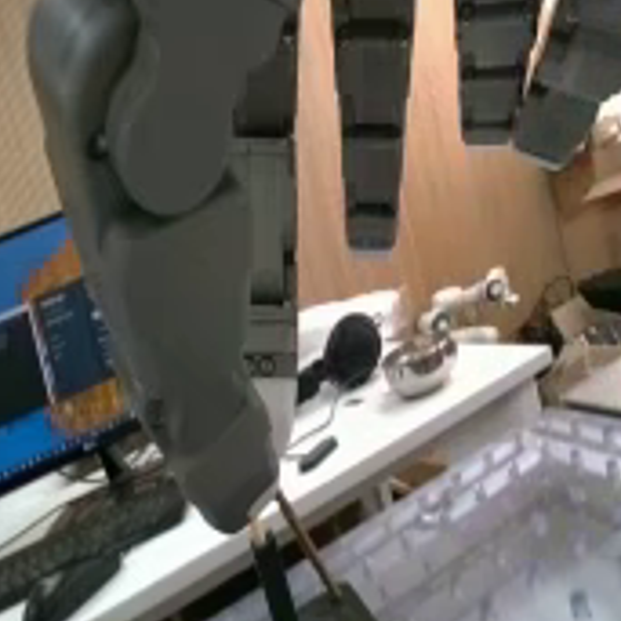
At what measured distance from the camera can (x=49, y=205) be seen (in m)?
2.467

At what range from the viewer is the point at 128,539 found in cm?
65.4

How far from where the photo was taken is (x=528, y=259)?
9.993 feet

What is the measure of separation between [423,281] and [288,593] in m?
2.637

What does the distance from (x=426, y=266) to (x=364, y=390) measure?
6.792ft

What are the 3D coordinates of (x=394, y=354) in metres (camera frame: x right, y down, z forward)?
(0.131, 0.052, 0.775)

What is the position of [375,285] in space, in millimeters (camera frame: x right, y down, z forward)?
(349, -101, 2640)

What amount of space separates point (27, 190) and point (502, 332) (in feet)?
8.586

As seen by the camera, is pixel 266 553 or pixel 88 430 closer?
pixel 266 553

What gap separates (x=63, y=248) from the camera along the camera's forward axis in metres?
0.901

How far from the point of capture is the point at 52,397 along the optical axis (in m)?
0.871

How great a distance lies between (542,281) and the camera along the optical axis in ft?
10.055

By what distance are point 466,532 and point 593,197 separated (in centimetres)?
305.2

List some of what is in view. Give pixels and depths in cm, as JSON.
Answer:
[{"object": "black post", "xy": [285, 604], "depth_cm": 20.4}]

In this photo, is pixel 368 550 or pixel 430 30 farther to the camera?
pixel 430 30

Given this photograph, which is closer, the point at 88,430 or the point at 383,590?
the point at 383,590

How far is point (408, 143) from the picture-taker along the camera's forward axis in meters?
2.840

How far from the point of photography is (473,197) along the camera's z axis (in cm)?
295.4
